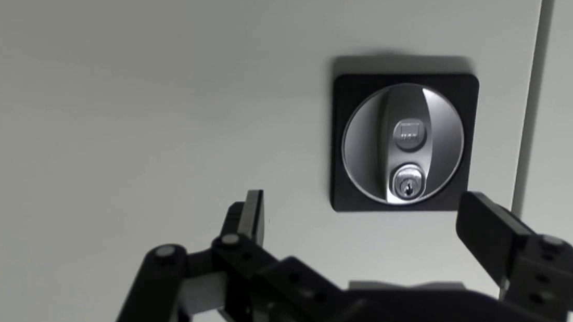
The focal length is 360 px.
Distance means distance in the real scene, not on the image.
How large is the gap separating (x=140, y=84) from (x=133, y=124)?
0.080 ft

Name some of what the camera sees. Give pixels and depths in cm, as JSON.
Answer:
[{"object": "black square backplate", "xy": [345, 197], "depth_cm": 22.4}, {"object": "raised ridge", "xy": [409, 156], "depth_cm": 20.7}, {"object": "grey cabinet door", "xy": [169, 127], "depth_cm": 21.6}]

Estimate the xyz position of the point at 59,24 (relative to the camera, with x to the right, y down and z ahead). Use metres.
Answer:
(-0.128, -0.077, 0.201)

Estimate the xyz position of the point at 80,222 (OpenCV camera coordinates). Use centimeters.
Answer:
(-13.1, 4.0, 22.9)

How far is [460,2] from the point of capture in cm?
20.2

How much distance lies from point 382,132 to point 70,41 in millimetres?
187

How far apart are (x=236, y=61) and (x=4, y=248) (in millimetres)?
193

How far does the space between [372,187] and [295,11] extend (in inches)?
4.51

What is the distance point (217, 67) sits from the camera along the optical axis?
0.684 feet

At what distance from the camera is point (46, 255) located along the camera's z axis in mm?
234

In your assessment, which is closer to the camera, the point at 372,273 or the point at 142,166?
the point at 142,166

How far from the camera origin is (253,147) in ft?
0.723

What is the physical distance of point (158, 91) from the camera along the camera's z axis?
0.211 metres

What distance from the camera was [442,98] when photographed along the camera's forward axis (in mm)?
211

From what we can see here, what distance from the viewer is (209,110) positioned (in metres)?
0.214

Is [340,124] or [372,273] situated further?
[372,273]

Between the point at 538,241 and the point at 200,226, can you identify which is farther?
the point at 200,226

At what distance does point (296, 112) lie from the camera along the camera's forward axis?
21.6cm
